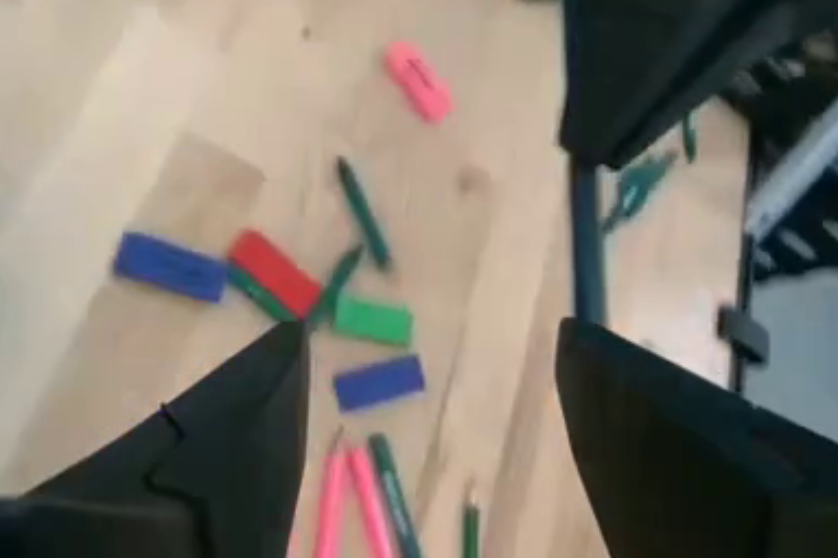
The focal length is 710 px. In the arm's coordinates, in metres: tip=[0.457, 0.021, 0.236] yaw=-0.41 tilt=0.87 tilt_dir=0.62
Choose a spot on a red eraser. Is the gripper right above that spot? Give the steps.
Red eraser: pixel (259, 257)
Going straight down, the gripper lands at: (108, 446)
Offset right in the image ≈ 0.059 m
Offset up in the image ≈ 0.093 m
Image right, in the arm's axes = (cos(yaw), sin(yaw)) = (cos(-0.41), sin(-0.41)) = (0.917, -0.399)
Image up, in the arm's axes = (-sin(yaw), cos(yaw)) = (0.399, 0.917)
Move = offset right * image right + offset up * image up = 0.059 * (0.917, -0.399) + 0.093 * (0.399, 0.917) = (0.091, 0.062) m
Goal = tip + move = (0.457, 0.021) + (0.091, 0.062) = (0.548, 0.083) m
Length of the move = sqrt(0.091^2 + 0.062^2) = 0.110 m
Lined up (within 0.02 m)? 0.110 >= 0.02, so no
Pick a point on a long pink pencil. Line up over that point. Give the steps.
Long pink pencil: pixel (375, 510)
Going straight down, the gripper lands at: (108, 446)
Offset right in the image ≈ 0.130 m
Offset up in the image ≈ -0.026 m
Image right, in the arm's axes = (cos(yaw), sin(yaw)) = (cos(-0.41), sin(-0.41)) = (0.917, -0.399)
Image up, in the arm's axes = (-sin(yaw), cos(yaw)) = (0.399, 0.917)
Move = offset right * image right + offset up * image up = 0.130 * (0.917, -0.399) + (-0.026) * (0.399, 0.917) = (0.109, -0.076) m
Goal = tip + move = (0.457, 0.021) + (0.109, -0.076) = (0.566, -0.055) m
Length of the move = sqrt(0.109^2 + (-0.076)^2) = 0.133 m
Lined up already (within 0.02 m)? 0.133 >= 0.02, so no
